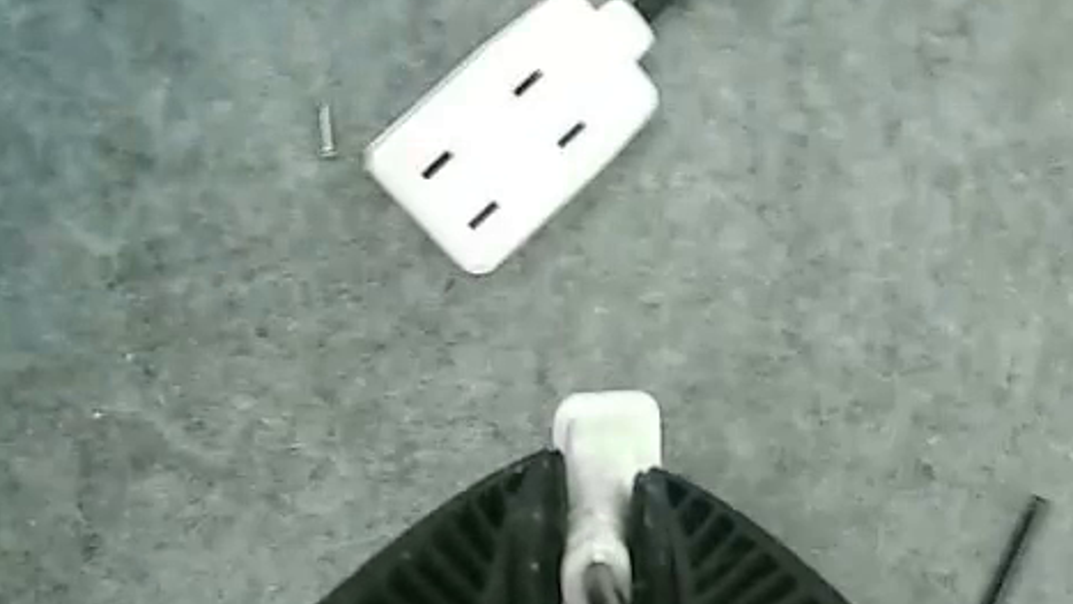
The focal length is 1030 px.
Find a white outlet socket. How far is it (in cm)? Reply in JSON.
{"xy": [518, 129], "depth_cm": 18.6}
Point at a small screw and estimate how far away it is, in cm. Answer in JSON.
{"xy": [325, 129], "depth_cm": 19.4}
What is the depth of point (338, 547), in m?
0.209
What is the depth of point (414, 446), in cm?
21.0
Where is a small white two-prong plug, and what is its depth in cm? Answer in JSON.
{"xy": [605, 446], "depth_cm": 14.7}
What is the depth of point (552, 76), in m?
0.188
